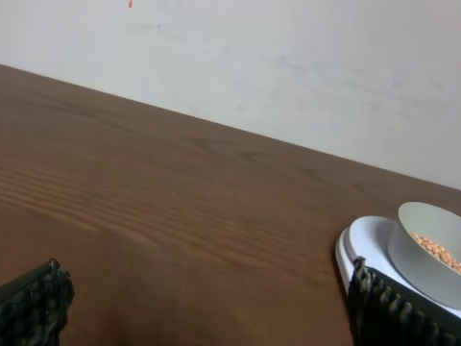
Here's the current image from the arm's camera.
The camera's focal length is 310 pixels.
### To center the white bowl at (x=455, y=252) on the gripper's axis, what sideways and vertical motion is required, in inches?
Right by 10.8 inches, down by 6.3 inches.

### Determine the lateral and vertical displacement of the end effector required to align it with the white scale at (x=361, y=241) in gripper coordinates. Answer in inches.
Right by 6.4 inches, down by 5.6 inches.

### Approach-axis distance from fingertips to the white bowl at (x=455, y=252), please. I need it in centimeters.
~20.3 centimeters.

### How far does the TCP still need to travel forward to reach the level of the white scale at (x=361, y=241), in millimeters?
~200 millimeters.

